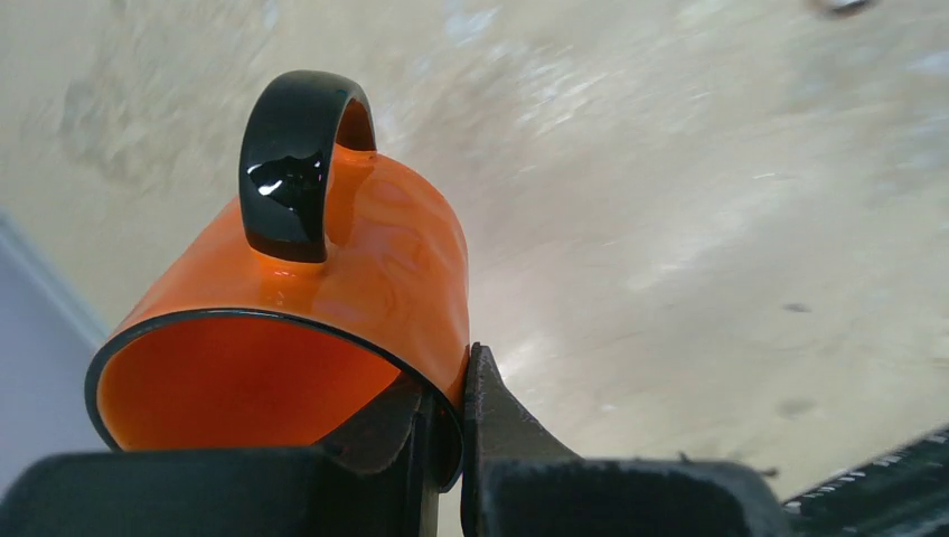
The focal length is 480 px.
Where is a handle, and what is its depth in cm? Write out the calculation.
Location: (311, 114)
Edge pixels: (259, 251), (338, 74)
Apparent size = √((338 - 259)² + (251 - 74)²) = 194 px
Actual size ≈ 3.7 cm
Distance = focal length × actual size / apparent size = 480 × 3.7 / 194 = 9.2 cm
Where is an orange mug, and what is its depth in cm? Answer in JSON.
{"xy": [308, 302], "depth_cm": 8.7}
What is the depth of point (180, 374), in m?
0.124
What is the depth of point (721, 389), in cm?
34.6
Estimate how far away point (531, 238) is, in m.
0.325
